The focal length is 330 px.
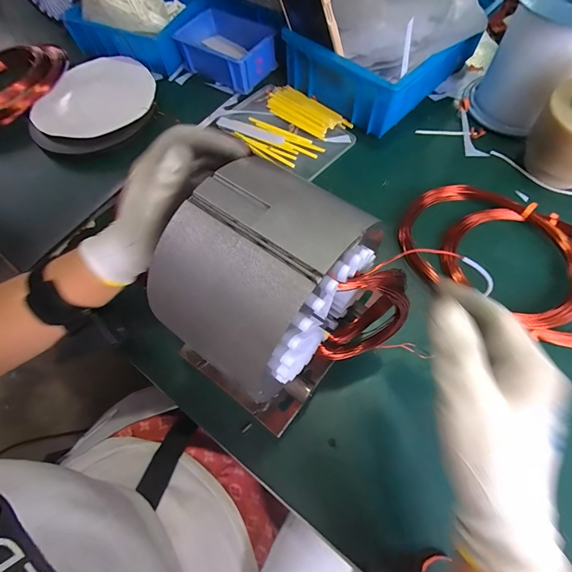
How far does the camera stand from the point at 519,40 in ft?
1.398

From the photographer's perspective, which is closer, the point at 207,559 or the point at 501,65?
the point at 207,559

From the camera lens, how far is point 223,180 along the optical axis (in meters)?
0.212

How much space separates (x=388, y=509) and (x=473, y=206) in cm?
35.4

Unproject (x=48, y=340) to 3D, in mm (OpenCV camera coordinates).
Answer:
(-242, 56, 339)

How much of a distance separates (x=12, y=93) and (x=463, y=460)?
76.9 centimetres

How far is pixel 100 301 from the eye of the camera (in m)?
0.339

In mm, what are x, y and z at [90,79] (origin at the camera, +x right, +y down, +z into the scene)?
(-320, -338, 543)

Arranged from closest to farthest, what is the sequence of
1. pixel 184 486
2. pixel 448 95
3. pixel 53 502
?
pixel 53 502
pixel 184 486
pixel 448 95

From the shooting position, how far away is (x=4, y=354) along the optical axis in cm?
32.9

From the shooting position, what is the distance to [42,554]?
0.212 metres

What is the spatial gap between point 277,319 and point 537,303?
34.3cm

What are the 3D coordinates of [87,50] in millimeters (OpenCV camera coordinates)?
(-340, -402, 568)

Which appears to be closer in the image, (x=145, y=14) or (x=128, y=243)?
(x=128, y=243)

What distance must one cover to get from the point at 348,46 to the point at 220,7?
0.240 m

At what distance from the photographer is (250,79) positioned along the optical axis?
0.513 metres

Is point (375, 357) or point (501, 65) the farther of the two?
point (501, 65)

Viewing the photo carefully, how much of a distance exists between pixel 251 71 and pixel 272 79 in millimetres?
63

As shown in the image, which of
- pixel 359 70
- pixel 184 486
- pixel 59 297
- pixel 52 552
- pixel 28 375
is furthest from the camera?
pixel 28 375

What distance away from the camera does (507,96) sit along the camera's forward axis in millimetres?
452

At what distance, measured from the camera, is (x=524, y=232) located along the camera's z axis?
1.326 feet

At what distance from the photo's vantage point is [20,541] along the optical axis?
0.211 meters

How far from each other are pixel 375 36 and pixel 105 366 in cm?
137.4
